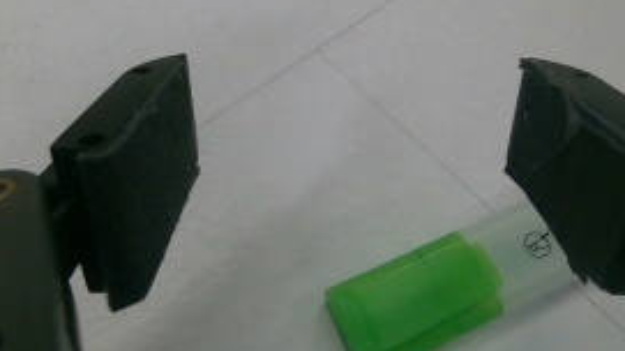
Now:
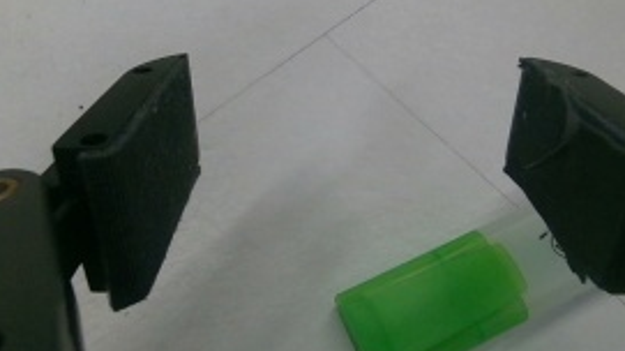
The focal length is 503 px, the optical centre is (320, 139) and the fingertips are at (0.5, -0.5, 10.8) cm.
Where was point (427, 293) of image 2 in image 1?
[410, 288]
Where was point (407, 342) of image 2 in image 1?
[390, 333]
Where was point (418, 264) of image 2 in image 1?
[402, 262]
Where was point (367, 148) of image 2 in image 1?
[356, 156]
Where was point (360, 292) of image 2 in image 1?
[348, 287]
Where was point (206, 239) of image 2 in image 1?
[203, 238]
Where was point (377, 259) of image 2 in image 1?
[363, 258]
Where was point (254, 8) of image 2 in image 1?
[251, 23]
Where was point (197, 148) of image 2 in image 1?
[195, 150]
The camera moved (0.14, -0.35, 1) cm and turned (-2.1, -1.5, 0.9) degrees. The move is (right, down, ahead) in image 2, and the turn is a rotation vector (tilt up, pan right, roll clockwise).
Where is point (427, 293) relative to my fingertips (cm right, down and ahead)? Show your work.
Same point in image 1: (410, 288)
Lens distortion: small
With the camera's turn undone = (410, 288) rotated by (2.1, 1.5, -0.9) degrees = (425, 267)
Shift in y = 267 - 293 = -26 px
Pixels from centre = 267 - 139 = 128 px
Depth = (focal length * move down - pixels from centre * move ahead) / shift = (503 * (-0.35) - 128 * 1) / (-26) = (-176.05 - 128) / (-26) = -304.05 / (-26) = 11.7 cm
Right of the camera = (x - centre x) * depth / focal length = (427 - 320) * 11.7 / 503 = 2.5 cm
Down from the camera = (y - centre y) * depth / focal length = (293 - 139) * 11.7 / 503 = 3.6 cm
From the fingertips = (right, down, depth) - fingertips = (2.5, 3.6, 11.7) - (0.5, -0.5, 10.8) = (2.0, 4.1, 0.9) cm
Would the fingertips close on that exact spot? no
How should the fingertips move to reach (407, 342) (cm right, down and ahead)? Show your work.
Same point in image 1: (390, 333)
Lens distortion: small
With the camera's turn undone = (390, 333) rotated by (2.1, 1.5, -0.9) degrees = (405, 312)
Shift in y = 312 - 342 = -30 px
Pixels from centre = 312 - 139 = 173 px
Depth = (focal length * move down - pixels from centre * move ahead) / shift = (503 * (-0.35) - 173 * 1) / (-30) = (-176.05 - 173) / (-30) = -349.05 / (-30) = 11.6 cm
Right of the camera = (x - centre x) * depth / focal length = (407 - 320) * 11.6 / 503 = 2.0 cm
Down from the camera = (y - centre y) * depth / focal length = (342 - 139) * 11.6 / 503 = 4.7 cm
From the fingertips = (right, down, depth) - fingertips = (2.0, 4.7, 11.6) - (0.5, -0.5, 10.8) = (1.5, 5.2, 0.8) cm
Would the fingertips close on that exact spot? no
